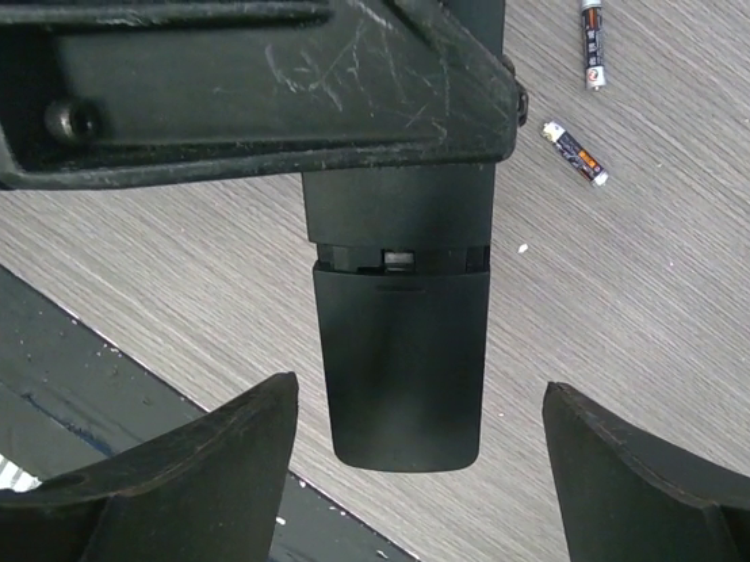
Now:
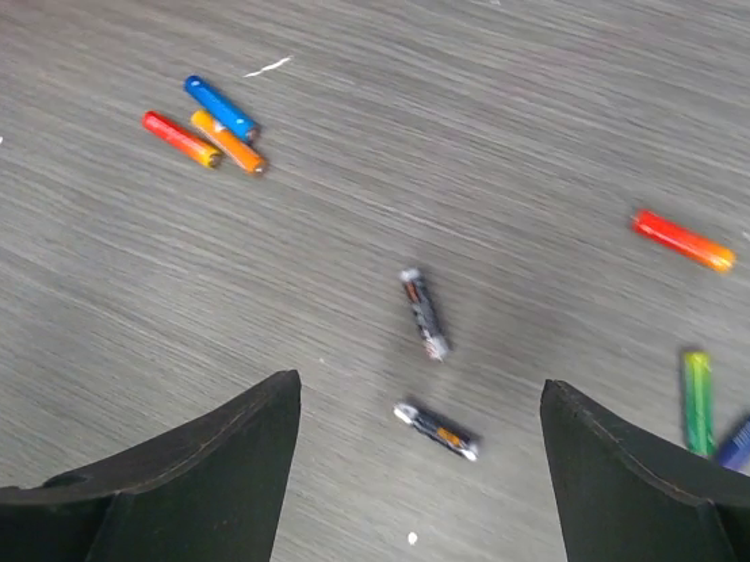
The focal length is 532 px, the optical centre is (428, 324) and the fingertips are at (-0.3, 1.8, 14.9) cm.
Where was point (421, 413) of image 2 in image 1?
[567, 134]
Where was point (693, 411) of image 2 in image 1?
out of view
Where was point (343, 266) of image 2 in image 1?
out of view
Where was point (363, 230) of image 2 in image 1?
out of view
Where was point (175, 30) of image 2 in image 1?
out of view
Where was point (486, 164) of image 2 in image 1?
out of view
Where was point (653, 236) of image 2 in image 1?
out of view
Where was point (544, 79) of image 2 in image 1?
out of view
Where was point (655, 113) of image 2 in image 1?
out of view
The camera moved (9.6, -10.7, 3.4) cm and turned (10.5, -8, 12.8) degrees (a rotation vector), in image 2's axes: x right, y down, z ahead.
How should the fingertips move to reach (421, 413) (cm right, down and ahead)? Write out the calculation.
Match in image 1: (567, 134)
Lens distortion: small
With the camera's turn undone = (567, 134) rotated by (-10.5, 8, -12.8) degrees = (604, 199)
Disparity in y = 199 - 413 = -214 px
Pixels from centre = 199 - 324 = -125 px
Depth = (focal length * move down - pixels from centre * move ahead) / disparity = (532 * (-10.7) - (-125) * 3.4) / (-214) = (-5692.4 - (-425)) / (-214) = -5267.4 / (-214) = 24.6 cm
Right of the camera = (x - centre x) * depth / focal length = (421 - 428) * 24.6 / 532 = -0.3 cm
Down from the camera = (y - centre y) * depth / focal length = (413 - 324) * 24.6 / 532 = 4.1 cm
From the fingertips = (right, down, depth) - fingertips = (-0.3, 4.1, 24.6) - (-0.3, 1.8, 14.9) = (0.0, 2.3, 9.7) cm
Would the fingertips close on that exact spot? no
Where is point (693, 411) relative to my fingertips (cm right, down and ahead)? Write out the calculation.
Match in image 1: out of view, so can't triangulate
Estimated depth: about 22.3 cm
Right of the camera = (x - centre x) * depth / focal length = (693 - 428) * 22.3 / 532 = 11.1 cm
Down from the camera = (y - centre y) * depth / focal length = (411 - 324) * 22.3 / 532 = 3.6 cm
From the fingertips = (right, down, depth) - fingertips = (11.1, 3.6, 22.3) - (-0.3, 1.8, 14.9) = (11.4, 1.8, 7.4) cm
Would the fingertips close on that exact spot? no
